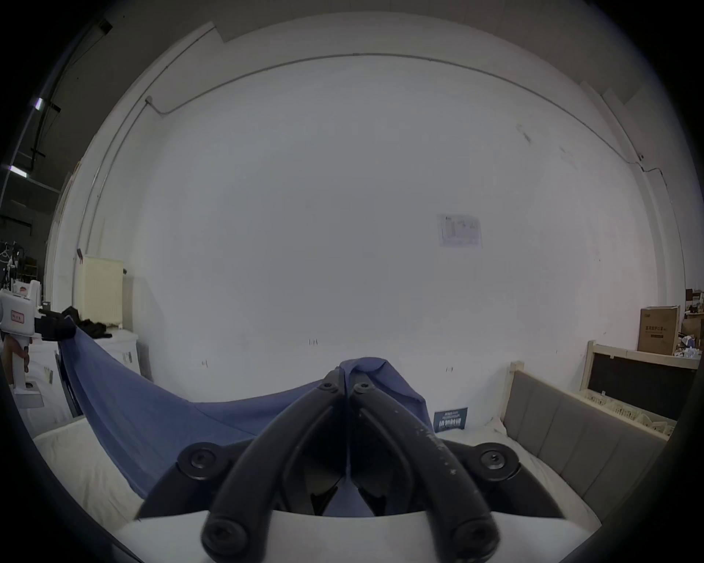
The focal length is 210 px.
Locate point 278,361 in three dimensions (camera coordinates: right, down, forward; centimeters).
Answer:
(-33.6, 36.4, 87.3)

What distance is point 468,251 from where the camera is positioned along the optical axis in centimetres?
86.8

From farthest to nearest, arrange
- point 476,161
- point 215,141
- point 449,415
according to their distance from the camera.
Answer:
point 215,141 > point 476,161 > point 449,415

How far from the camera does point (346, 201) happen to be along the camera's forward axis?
0.916 m

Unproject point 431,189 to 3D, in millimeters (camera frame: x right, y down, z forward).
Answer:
(386, -450, 903)

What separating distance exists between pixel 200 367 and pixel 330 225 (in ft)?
3.434

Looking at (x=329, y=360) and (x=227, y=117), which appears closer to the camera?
(x=329, y=360)

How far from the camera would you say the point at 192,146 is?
1.036m

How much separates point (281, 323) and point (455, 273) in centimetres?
81.3

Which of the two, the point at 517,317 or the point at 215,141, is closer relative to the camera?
the point at 517,317

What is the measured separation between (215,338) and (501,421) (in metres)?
1.489

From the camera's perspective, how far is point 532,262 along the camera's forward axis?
2.734ft

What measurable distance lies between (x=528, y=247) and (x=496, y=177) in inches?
16.84

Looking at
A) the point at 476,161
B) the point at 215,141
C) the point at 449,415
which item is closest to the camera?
the point at 449,415

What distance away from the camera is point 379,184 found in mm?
916

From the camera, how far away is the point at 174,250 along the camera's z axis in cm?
97.2

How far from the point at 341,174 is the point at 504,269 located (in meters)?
0.927

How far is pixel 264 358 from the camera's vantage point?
34.57 inches

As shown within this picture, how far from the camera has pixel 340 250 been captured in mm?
899

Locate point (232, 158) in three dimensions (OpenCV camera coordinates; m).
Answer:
(-0.724, -0.747, 0.982)

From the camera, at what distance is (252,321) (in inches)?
35.29

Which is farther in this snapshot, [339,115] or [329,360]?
[339,115]

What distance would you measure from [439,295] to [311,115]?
1.230 metres
